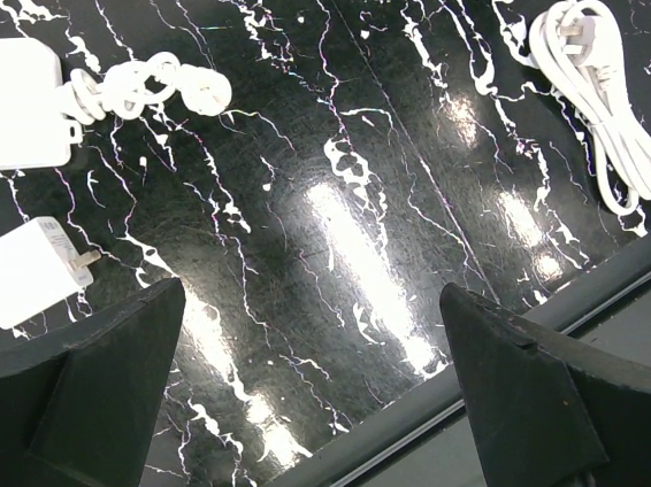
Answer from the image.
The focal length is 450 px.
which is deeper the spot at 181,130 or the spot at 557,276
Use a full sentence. Measured from the camera, the farther of the spot at 181,130 and the spot at 557,276 is the spot at 557,276.
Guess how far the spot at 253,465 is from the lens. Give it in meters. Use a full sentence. The range from the camera to the spot at 253,465 is 0.346 m.
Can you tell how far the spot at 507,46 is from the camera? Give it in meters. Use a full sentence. The spot at 507,46 has a depth from the camera of 0.349 m.
